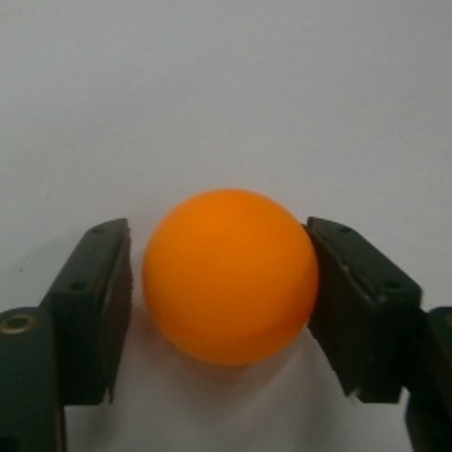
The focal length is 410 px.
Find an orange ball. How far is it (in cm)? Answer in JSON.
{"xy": [230, 266], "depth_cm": 6.9}
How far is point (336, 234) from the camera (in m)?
0.085
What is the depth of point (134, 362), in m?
0.101
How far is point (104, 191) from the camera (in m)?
0.127
